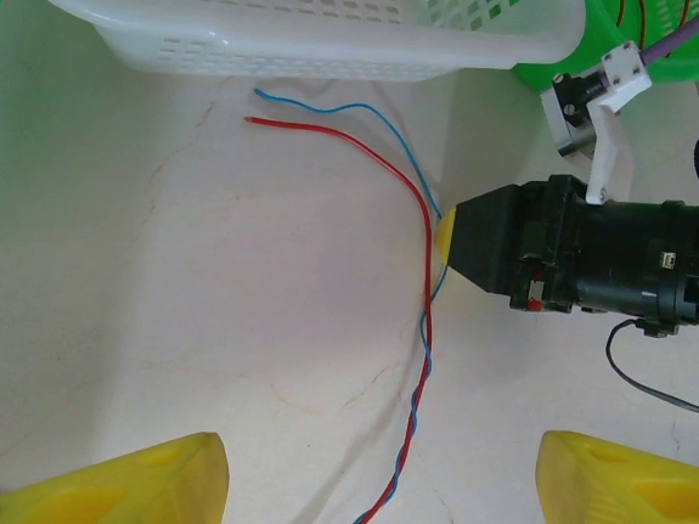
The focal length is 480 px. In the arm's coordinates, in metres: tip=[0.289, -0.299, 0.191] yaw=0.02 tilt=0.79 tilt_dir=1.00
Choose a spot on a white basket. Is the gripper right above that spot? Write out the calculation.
White basket: at (331, 33)
Where the gripper would land: (215, 404)
Gap right in the image ≈ 0.016 m
Gap up in the image ≈ 0.142 m
Image right, in the arm's axes = (cos(yaw), sin(yaw)) = (cos(0.02), sin(0.02)) = (1.000, 0.020)
Image up, in the arm's axes = (-sin(yaw), cos(yaw)) = (-0.020, 1.000)
Move = gap right · image right + gap up · image up = 0.016 · (1.000, 0.020) + 0.142 · (-0.020, 1.000) = (0.013, 0.142) m
New position = tip + move = (0.289, -0.299) + (0.013, 0.142) = (0.302, -0.157) m
Distance to move = √(0.013² + 0.142²) = 0.143 m
Lined up (within 0.02 m)? 0.143 ≥ 0.02, so no
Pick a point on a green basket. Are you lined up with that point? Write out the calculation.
Green basket: at (607, 37)
Where the gripper would land: (215, 404)
Gap right in the image ≈ 0.195 m
Gap up in the image ≈ 0.208 m
Image right, in the arm's axes = (cos(yaw), sin(yaw)) = (cos(0.02), sin(0.02)) = (1.000, 0.020)
Image up, in the arm's axes = (-sin(yaw), cos(yaw)) = (-0.020, 1.000)
Move = gap right · image right + gap up · image up = 0.195 · (1.000, 0.020) + 0.208 · (-0.020, 1.000) = (0.191, 0.212) m
New position = tip + move = (0.289, -0.299) + (0.191, 0.212) = (0.480, -0.087) m
Distance to move = √(0.191² + 0.212²) = 0.285 m
Lined up (within 0.02 m)? 0.285 ≥ 0.02, so no
